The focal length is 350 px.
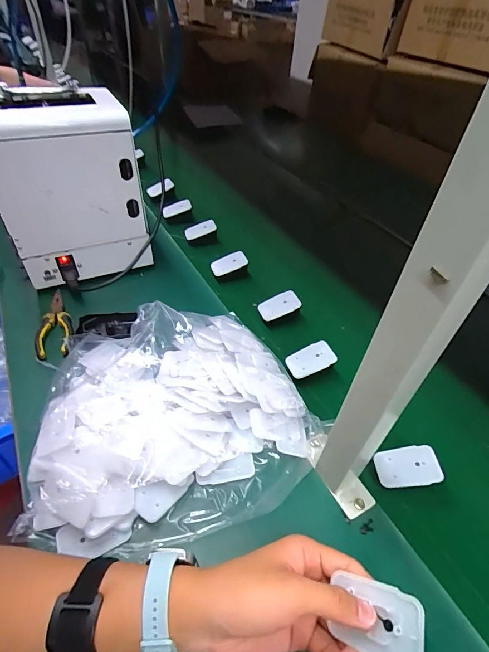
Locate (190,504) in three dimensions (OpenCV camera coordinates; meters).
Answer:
(-0.060, 0.197, 0.393)

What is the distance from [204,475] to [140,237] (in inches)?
17.20

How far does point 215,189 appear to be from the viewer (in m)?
1.298

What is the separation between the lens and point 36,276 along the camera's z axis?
61.5 cm

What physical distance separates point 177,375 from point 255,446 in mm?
133

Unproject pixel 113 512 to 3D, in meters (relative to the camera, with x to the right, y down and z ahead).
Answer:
(-0.133, 0.189, 0.360)

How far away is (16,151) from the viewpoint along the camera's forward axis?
0.481 metres

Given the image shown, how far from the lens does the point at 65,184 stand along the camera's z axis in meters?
0.543

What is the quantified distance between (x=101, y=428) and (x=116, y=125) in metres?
0.420

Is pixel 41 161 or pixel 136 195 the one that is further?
pixel 136 195

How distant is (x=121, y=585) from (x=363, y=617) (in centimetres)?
18.3

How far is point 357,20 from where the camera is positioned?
1402 millimetres

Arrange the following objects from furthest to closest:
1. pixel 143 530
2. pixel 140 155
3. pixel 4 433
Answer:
pixel 140 155
pixel 4 433
pixel 143 530

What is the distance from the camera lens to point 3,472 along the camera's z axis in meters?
0.628

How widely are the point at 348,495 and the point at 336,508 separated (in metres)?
0.021

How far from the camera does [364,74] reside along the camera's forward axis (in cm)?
156.2

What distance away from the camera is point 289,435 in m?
0.443

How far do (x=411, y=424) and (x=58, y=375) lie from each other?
508 millimetres

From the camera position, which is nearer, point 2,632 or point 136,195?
point 2,632

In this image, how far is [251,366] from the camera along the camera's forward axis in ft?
1.582

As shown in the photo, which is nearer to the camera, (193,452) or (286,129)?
(193,452)

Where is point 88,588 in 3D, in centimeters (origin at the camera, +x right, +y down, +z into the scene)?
(-12.3, 20.6, 27.8)

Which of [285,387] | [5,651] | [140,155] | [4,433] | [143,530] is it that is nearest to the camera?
[5,651]
